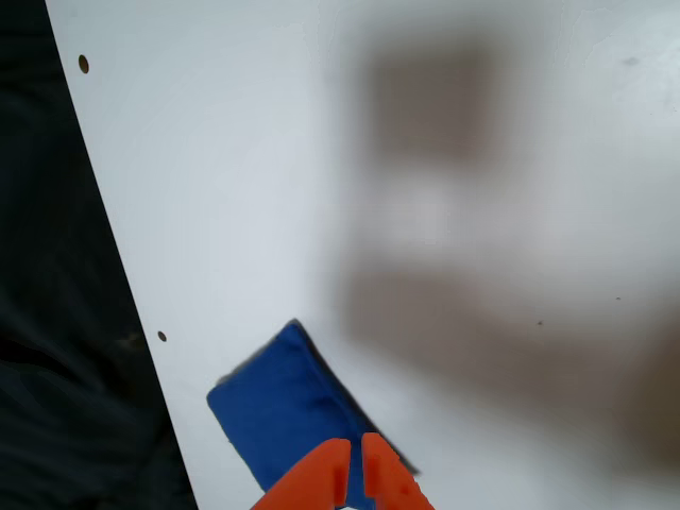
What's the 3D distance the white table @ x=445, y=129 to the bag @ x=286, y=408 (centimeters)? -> 14.2 centimeters
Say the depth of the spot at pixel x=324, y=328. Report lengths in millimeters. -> 165 millimeters
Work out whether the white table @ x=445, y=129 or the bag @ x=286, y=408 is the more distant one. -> the bag
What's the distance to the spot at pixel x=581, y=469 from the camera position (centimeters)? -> 13.1 centimeters
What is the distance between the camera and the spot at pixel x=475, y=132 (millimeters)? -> 108 millimeters
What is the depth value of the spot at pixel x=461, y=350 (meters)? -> 0.137 meters
